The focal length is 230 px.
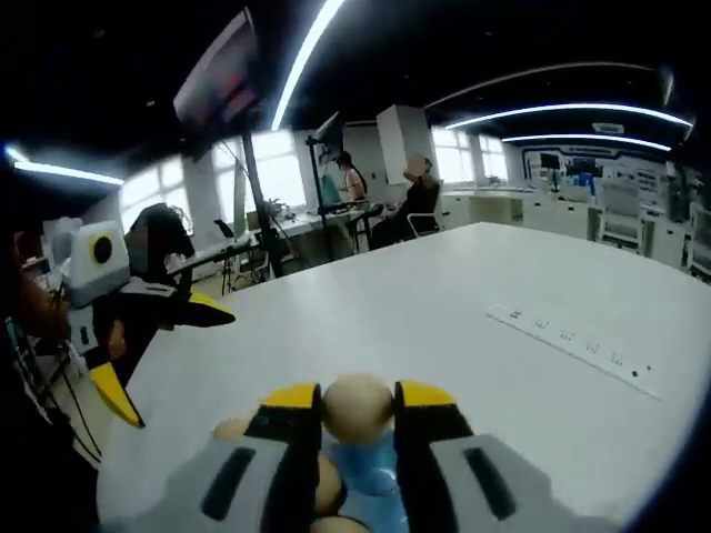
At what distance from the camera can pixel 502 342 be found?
0.227 meters

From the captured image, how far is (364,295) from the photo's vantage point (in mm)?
413

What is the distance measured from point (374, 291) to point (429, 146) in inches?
171.17

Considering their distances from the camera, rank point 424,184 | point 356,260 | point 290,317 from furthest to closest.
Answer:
point 424,184, point 356,260, point 290,317

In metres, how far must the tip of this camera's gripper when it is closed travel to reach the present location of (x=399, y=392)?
0.026

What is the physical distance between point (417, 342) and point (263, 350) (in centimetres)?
20.6

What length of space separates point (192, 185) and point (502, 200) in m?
5.165

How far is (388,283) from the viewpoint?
17.76 inches

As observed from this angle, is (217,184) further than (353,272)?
Yes

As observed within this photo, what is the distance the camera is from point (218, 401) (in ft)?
0.656

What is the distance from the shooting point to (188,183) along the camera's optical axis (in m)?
3.240

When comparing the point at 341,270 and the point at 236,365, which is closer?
the point at 236,365

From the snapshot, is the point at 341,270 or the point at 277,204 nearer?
the point at 341,270

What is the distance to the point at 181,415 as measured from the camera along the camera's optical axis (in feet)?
0.561

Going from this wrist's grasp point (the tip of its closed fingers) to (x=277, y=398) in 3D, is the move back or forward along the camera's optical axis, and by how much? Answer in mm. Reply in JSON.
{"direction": "back", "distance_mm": 45}

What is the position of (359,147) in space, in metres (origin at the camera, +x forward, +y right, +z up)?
(4.236, 0.016, 2.595)

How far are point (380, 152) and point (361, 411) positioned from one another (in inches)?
198.88

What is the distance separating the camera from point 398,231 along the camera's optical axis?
7.220 ft

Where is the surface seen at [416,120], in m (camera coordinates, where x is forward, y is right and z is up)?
(3.503, 1.052, 2.831)

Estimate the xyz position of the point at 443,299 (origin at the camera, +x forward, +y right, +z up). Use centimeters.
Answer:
(35.4, 13.6, -3.9)

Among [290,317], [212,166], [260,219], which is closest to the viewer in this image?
[290,317]

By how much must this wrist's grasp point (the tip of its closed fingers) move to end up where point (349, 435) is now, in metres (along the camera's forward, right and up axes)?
(-0.036, -0.016, -0.021)

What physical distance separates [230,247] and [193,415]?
0.487 m

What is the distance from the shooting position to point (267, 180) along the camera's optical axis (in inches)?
147.00

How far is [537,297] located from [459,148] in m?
5.857

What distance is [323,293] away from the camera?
0.451m

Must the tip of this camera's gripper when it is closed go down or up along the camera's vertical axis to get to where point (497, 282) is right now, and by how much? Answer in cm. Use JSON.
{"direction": "up", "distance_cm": 4.1}
